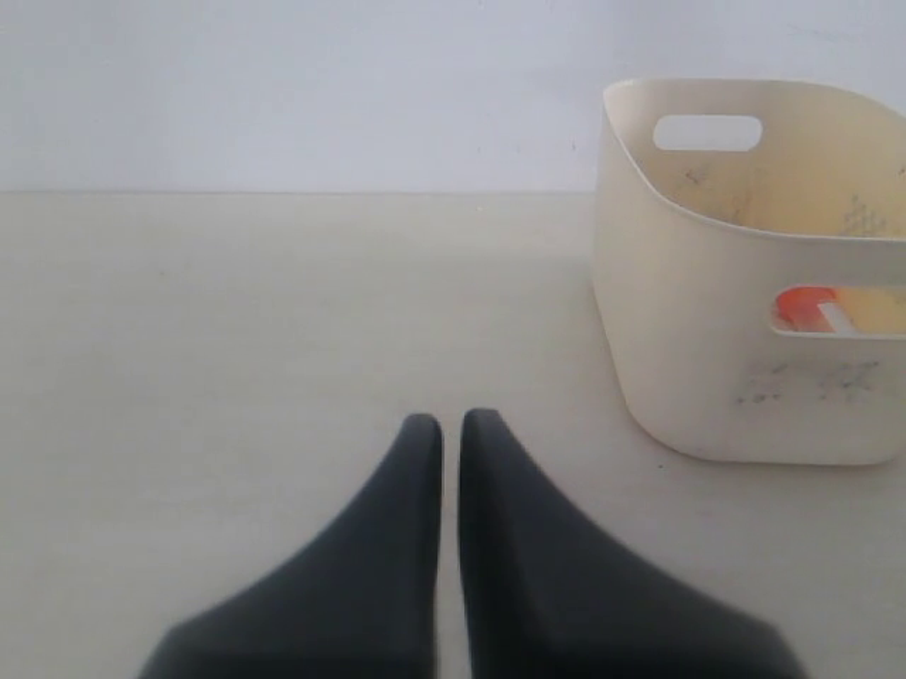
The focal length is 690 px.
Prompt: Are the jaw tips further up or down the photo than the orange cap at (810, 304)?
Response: down

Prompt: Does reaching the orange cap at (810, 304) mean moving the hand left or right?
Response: right

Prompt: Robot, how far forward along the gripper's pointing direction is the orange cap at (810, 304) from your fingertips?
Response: 34.3 centimeters

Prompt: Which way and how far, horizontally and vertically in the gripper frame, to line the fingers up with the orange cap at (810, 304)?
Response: right 24.0 centimeters; down 9.2 centimeters

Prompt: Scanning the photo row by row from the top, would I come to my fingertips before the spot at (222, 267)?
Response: no

